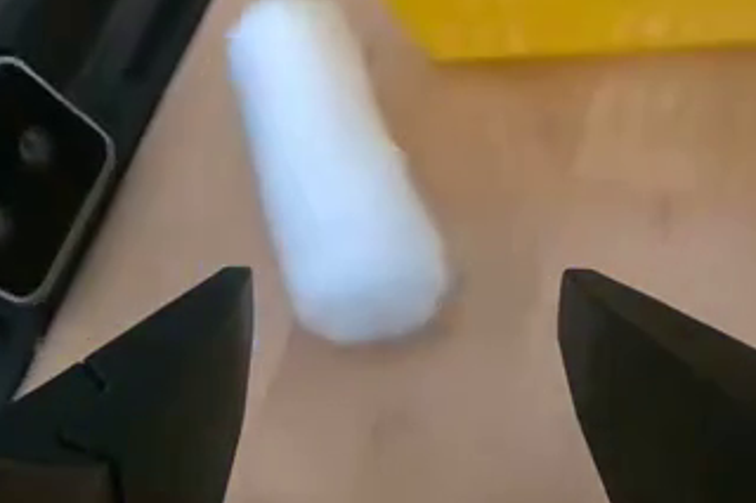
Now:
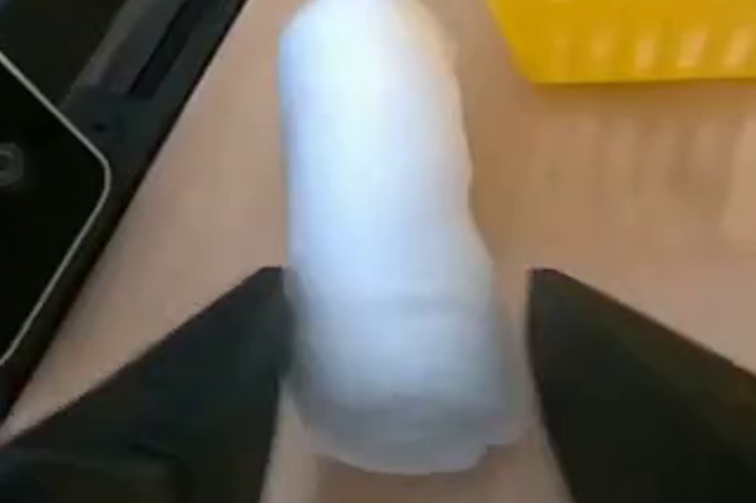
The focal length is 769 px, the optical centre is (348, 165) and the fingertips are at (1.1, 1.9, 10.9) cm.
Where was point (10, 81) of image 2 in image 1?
[33, 85]
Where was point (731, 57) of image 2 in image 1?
[583, 39]
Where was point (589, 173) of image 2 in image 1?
[479, 127]
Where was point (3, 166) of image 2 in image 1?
[31, 147]
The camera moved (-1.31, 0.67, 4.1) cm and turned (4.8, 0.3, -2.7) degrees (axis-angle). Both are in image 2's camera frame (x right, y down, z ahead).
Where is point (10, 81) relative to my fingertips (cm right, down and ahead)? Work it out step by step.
In image 1: (33, 85)
Lens distortion: small
Without the rotation = (33, 85) rotated by (-4.8, -0.3, 2.7) degrees = (33, 135)
Parallax in y = 135 − 81 = 54 px
Pixels from centre = 135 − 165 = -30 px
Depth = (focal length × move down − pixels from centre × move ahead) / parallax = (769 × 0.67 − (-30) × 4.1) / 54 = (515.23 − (-123)) / 54 = 638.23 / 54 = 11.8 cm
Right of the camera = (x − centre x) × depth / focal length = (10 − 348) × 11.8 / 769 = -5.2 cm
Down from the camera = (y − centre y) × depth / focal length = (81 − 165) × 11.8 / 769 = -1.3 cm
Offset = (right, down, depth) − fingertips = (-5.2, -1.3, 11.8) − (1.1, 1.9, 10.9) = (-6.3, -3.2, 0.9) cm
Between the fingers? no
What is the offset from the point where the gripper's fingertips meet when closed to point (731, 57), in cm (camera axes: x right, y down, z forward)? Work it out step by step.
In image 1: (583, 39)
Lens distortion: small
Without the rotation = (583, 39) rotated by (-4.8, -0.3, 2.7) degrees = (580, 115)
Parallax in x = 580 − 731 = -151 px
Pixels from centre = 580 − 348 = 232 px
Depth = (focal length × move right − pixels from centre × move ahead) / parallax = (769 × (-1.31) − 232 × 4.1) / (-151) = (-1007.39 − 951.2) / (-151) = -1958.59 / (-151) = 13.0 cm
Right of the camera = (x − centre x) × depth / focal length = (731 − 348) × 13.0 / 769 = 6.5 cm
Down from the camera = (y − centre y) × depth / focal length = (57 − 165) × 13.0 / 769 = -1.8 cm
Offset = (right, down, depth) − fingertips = (6.5, -1.8, 13.0) − (1.1, 1.9, 10.9) = (5.4, -3.7, 2.1) cm
Between the fingers? no
